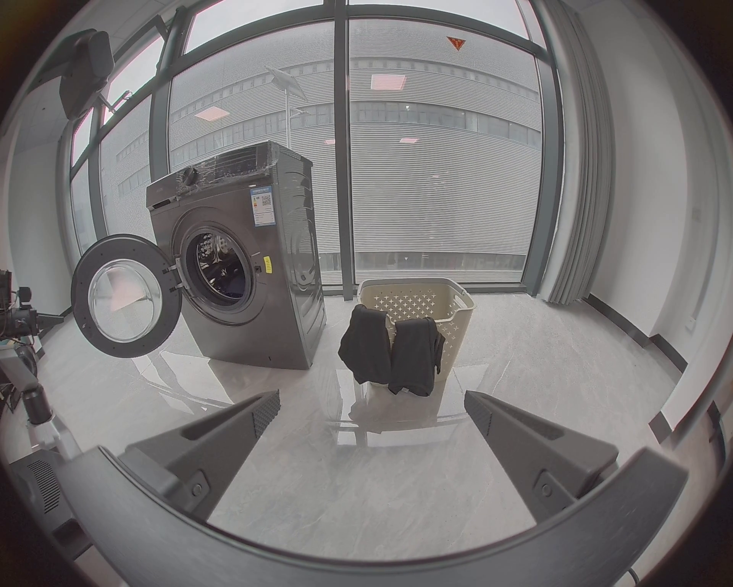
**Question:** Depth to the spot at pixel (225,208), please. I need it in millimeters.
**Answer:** Approx. 492 millimeters

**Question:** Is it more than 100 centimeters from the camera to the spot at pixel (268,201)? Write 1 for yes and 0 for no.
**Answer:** 0

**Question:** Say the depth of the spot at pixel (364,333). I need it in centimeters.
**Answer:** Approx. 55.5 centimeters

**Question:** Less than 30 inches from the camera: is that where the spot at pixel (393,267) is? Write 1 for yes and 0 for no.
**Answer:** 0

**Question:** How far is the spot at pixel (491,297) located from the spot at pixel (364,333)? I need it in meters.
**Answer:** Approx. 1.234 meters

